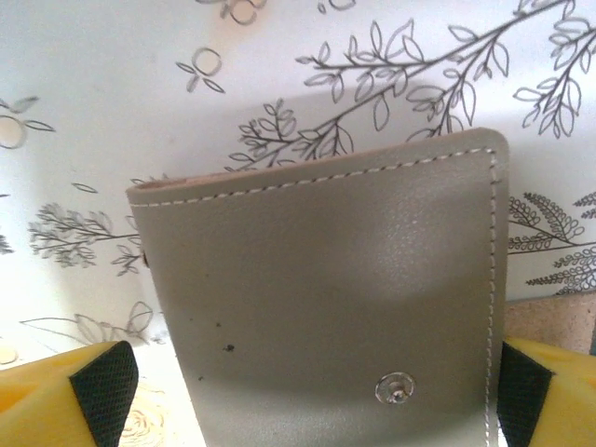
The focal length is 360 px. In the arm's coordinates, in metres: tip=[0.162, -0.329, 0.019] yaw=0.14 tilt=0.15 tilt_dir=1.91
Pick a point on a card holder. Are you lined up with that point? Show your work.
Card holder: at (317, 279)
Spot straight below the gripper: (308, 356)
Error right in the picture ≈ 0.003 m
Error up in the picture ≈ 0.029 m
Picture right, in the arm's axes = (cos(yaw), sin(yaw)) = (cos(0.14), sin(0.14)) = (0.990, 0.140)
Picture up, in the arm's axes = (-sin(yaw), cos(yaw)) = (-0.140, 0.990)
Move = error right · picture right + error up · picture up = 0.003 · (0.990, 0.140) + 0.029 · (-0.140, 0.990) = (-0.001, 0.029) m
New position = tip + move = (0.162, -0.329) + (-0.001, 0.029) = (0.161, -0.300) m
Length of the move = √((-0.001)² + 0.029²) = 0.029 m
Lined up (within 0.02 m)? 0.029 ≥ 0.02, so no
